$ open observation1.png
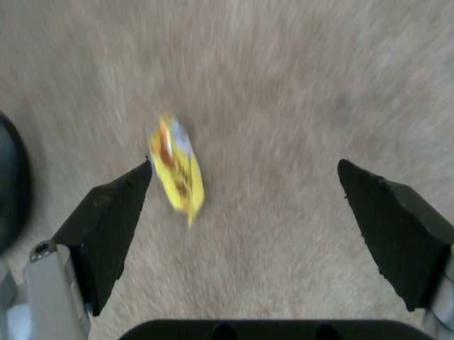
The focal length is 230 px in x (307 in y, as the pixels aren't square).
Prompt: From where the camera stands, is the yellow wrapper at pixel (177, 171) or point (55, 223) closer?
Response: The yellow wrapper at pixel (177, 171) is closest.

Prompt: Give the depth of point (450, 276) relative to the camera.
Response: I'd say 68 mm.

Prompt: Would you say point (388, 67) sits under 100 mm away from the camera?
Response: no

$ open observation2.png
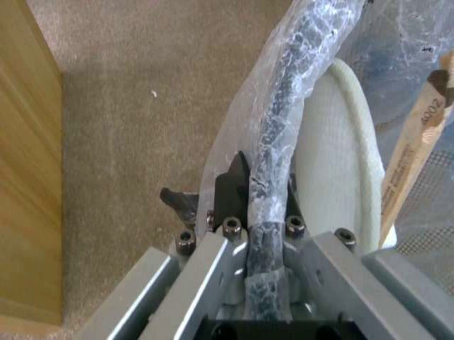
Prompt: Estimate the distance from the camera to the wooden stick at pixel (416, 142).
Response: 107 mm, roughly.

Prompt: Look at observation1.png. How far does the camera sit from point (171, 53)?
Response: Roughly 305 mm from the viewpoint.

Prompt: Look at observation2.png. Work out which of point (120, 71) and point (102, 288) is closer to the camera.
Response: Point (102, 288), it seems.

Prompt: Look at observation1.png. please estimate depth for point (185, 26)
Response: 303 mm or so.

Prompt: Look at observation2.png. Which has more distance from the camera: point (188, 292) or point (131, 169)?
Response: The more distant is point (131, 169).

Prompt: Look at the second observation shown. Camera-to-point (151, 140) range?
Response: Approximately 425 mm.

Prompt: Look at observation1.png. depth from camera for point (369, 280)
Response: I'd say 210 mm.

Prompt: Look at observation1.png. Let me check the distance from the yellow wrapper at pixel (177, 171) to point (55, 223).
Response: That's roughly 222 mm.

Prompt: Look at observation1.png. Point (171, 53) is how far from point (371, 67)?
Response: Best guess: 236 mm.

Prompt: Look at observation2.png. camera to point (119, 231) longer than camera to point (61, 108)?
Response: no

